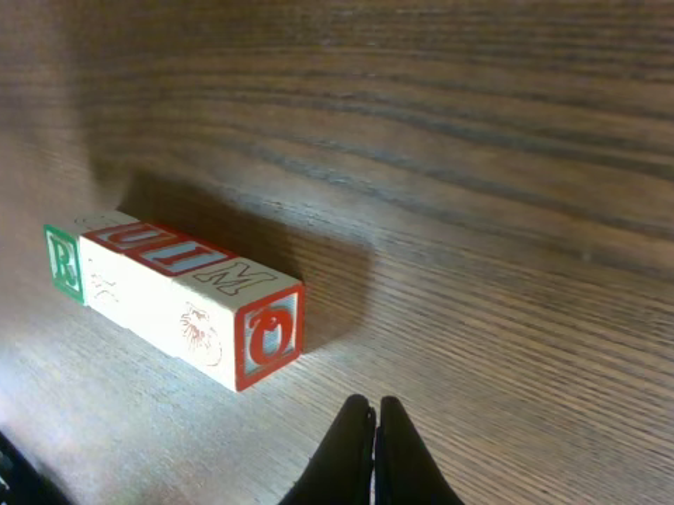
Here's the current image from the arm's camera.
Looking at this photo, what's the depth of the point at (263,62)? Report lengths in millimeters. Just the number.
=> 144
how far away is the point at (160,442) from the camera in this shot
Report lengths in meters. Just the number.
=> 0.256
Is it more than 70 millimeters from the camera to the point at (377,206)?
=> yes
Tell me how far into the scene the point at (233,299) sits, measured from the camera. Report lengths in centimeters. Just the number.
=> 13.9
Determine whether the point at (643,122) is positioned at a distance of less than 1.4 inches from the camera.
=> no
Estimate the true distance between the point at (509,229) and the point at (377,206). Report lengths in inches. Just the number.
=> 1.5
